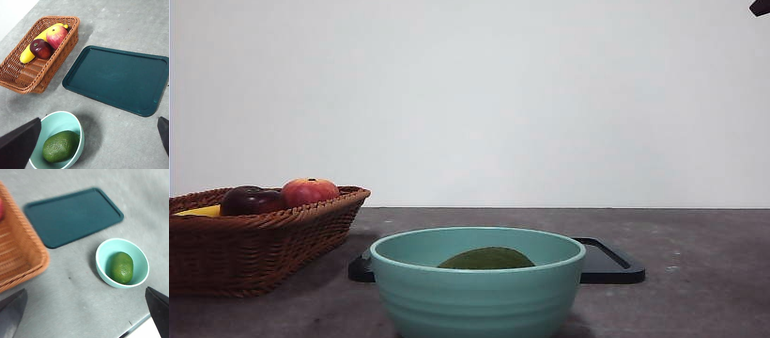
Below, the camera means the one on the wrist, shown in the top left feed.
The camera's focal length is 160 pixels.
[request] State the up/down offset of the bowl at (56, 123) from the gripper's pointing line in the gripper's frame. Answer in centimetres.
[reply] Just 14 cm down.
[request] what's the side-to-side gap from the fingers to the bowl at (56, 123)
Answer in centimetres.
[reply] My estimate is 10 cm to the left.
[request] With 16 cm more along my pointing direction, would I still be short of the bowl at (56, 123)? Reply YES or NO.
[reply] YES
